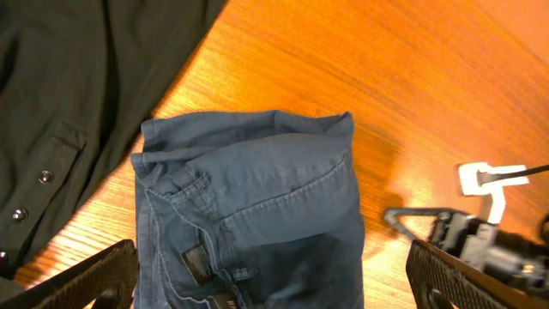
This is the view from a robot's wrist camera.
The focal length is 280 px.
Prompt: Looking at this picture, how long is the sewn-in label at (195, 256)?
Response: In the real world, the longest dimension of the sewn-in label at (195, 256) is about 3.9 centimetres.

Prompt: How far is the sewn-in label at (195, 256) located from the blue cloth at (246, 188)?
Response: As the crow flies, the sewn-in label at (195, 256) to the blue cloth at (246, 188) is 8.9 centimetres.

